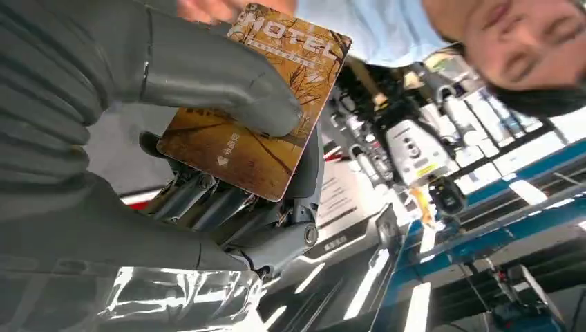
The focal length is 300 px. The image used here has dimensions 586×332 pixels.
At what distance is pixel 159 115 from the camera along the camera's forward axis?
1379 mm

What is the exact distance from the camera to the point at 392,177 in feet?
5.976

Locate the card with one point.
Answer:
(260, 159)

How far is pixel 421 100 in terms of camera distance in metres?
1.725
